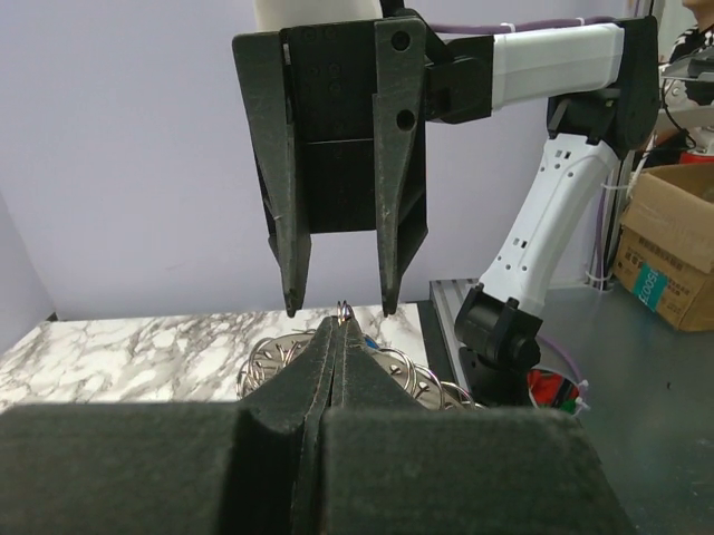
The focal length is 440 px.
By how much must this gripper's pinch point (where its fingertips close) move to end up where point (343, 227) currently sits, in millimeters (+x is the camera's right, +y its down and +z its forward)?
(-3, -43, 86)

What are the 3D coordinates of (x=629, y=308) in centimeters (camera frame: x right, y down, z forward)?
(44.7, 5.9, 71.7)

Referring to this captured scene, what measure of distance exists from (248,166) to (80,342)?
41.8 centimetres

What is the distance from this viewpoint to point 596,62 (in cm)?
39.0

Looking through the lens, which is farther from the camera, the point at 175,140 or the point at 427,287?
the point at 427,287

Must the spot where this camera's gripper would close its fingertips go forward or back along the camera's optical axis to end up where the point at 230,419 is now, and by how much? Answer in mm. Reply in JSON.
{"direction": "back", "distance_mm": 113}

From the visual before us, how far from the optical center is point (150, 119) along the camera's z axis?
0.695 meters

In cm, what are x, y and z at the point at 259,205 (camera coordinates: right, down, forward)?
(-17.5, -11.7, 76.0)

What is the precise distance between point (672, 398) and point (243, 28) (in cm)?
76.4

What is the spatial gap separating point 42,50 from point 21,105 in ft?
0.321

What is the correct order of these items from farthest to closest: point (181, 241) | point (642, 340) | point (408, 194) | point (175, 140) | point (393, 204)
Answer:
point (181, 241)
point (175, 140)
point (642, 340)
point (408, 194)
point (393, 204)

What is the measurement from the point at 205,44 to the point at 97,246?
41.8 cm

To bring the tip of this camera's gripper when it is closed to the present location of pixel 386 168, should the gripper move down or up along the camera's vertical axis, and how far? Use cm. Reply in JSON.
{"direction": "up", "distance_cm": 6.1}

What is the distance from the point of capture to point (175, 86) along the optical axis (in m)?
0.671

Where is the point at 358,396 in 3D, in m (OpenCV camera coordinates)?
(0.000, 0.023, 0.081)

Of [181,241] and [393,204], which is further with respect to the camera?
[181,241]

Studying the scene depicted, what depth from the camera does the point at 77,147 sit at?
0.716 m

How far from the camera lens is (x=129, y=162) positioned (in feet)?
2.386

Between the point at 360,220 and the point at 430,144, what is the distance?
526mm

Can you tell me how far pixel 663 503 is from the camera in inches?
16.52

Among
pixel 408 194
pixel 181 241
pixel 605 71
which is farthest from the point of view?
pixel 181 241

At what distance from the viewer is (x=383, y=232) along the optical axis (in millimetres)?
172

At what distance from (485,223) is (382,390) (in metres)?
0.736

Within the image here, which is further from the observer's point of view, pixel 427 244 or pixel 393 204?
pixel 427 244

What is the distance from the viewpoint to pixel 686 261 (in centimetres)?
60.6

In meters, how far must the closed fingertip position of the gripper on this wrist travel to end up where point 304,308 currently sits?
0.709

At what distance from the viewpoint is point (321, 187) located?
0.729 ft
